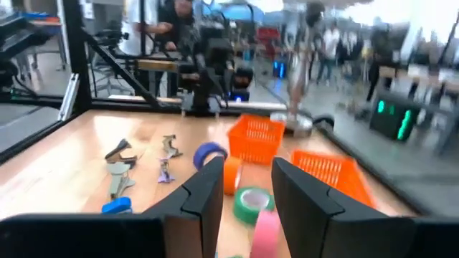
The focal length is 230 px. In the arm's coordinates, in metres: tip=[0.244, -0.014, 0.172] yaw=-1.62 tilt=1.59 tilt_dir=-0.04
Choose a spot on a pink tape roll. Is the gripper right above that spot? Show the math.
Pink tape roll: pixel (265, 240)
Where the gripper would land: below the picture
Error right in the picture: about 0.041 m
Error up in the picture: about 0.097 m
Picture right, in the arm's axes = (cos(yaw), sin(yaw)) = (cos(-1.62), sin(-1.62)) = (-0.049, -0.999)
Picture up, in the arm's axes = (-sin(yaw), cos(yaw)) = (0.999, -0.049)
Move = error right * picture right + error up * picture up = 0.041 * (-0.049, -0.999) + 0.097 * (0.999, -0.049) = (0.095, -0.046) m
New position = tip + move = (0.244, -0.014) + (0.095, -0.046) = (0.339, -0.060) m
Length of the move = sqrt(0.095^2 + (-0.046)^2) = 0.106 m
Lined up (within 0.02 m)? 0.106 >= 0.02, so no
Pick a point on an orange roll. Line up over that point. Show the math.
Orange roll: pixel (233, 163)
Where the gripper would land: below the picture
Error right in the picture: about 0.008 m
Error up in the picture: about 0.244 m
Picture right, in the arm's axes = (cos(yaw), sin(yaw)) = (cos(-1.62), sin(-1.62)) = (-0.049, -0.999)
Picture up, in the arm's axes = (-sin(yaw), cos(yaw)) = (0.999, -0.049)
Move = error right * picture right + error up * picture up = 0.008 * (-0.049, -0.999) + 0.244 * (0.999, -0.049) = (0.243, -0.020) m
New position = tip + move = (0.244, -0.014) + (0.243, -0.020) = (0.487, -0.034) m
Length of the move = sqrt(0.243^2 + (-0.020)^2) = 0.244 m
Lined up before moving (within 0.02 m)? 0.244 >= 0.02, so no
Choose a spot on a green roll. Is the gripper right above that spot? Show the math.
Green roll: pixel (254, 200)
Where the gripper would land: below the picture
Error right in the picture: about 0.044 m
Error up in the picture: about 0.206 m
Picture right, in the arm's axes = (cos(yaw), sin(yaw)) = (cos(-1.62), sin(-1.62)) = (-0.049, -0.999)
Picture up, in the arm's axes = (-sin(yaw), cos(yaw)) = (0.999, -0.049)
Move = error right * picture right + error up * picture up = 0.044 * (-0.049, -0.999) + 0.206 * (0.999, -0.049) = (0.204, -0.054) m
New position = tip + move = (0.244, -0.014) + (0.204, -0.054) = (0.448, -0.068) m
Length of the move = sqrt(0.204^2 + (-0.054)^2) = 0.211 m
Lined up (within 0.02 m)? 0.211 >= 0.02, so no
